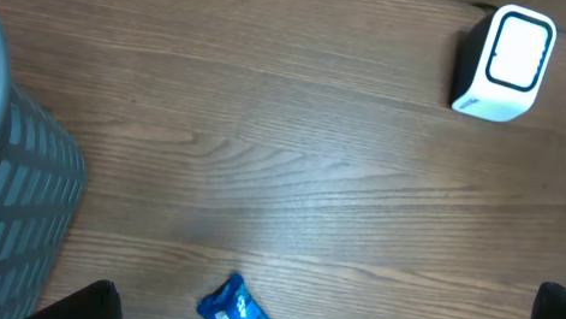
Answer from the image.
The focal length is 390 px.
<question>Tell me the width of the white barcode scanner in the real world. I need it in centimetres. Reply in plain English.</question>
<answer>Looks like 11.3 cm.</answer>
<question>What's the range from the camera to the white barcode scanner? I need it in centimetres. Reply in plain English.</question>
<answer>Maybe 45.8 cm.</answer>
<question>In this picture, how far from the camera is the blue snack packet at (228,308)? I need it in centimetres. Reply in plain English.</question>
<answer>Depth: 41.8 cm.</answer>
